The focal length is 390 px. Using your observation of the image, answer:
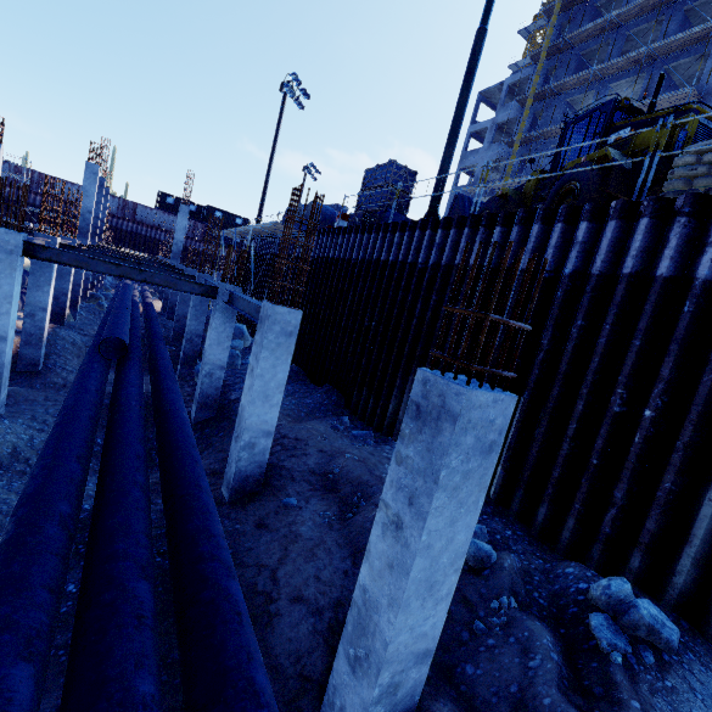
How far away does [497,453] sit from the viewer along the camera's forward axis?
3.23 m

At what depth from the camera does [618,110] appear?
406 inches

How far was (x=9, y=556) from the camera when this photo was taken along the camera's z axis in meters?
3.88

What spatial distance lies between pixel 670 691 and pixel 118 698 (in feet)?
17.0

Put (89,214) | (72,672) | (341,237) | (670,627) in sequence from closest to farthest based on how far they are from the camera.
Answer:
(72,672), (670,627), (341,237), (89,214)

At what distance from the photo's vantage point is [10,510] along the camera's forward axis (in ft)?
22.7

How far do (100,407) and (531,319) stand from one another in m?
8.96

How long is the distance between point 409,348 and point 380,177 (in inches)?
323

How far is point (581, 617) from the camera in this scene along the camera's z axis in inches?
186

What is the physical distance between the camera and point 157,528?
22.7ft

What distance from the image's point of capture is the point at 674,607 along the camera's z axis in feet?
16.4

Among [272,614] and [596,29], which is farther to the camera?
[596,29]

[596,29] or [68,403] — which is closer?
[68,403]

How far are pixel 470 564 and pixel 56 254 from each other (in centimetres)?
1129

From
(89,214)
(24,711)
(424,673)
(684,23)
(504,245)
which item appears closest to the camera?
(24,711)

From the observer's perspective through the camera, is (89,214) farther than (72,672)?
Yes

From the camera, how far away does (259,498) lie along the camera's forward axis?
298 inches

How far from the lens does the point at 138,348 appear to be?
1323 centimetres

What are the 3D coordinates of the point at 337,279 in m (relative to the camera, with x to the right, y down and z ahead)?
(-0.67, -2.95, 15.18)

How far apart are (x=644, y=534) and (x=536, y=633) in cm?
239

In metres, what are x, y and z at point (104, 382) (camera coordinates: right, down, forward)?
(-6.05, 0.66, 9.58)

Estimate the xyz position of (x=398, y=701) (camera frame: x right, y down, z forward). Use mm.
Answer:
(389, 3104, 3408)

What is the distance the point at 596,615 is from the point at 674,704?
91cm
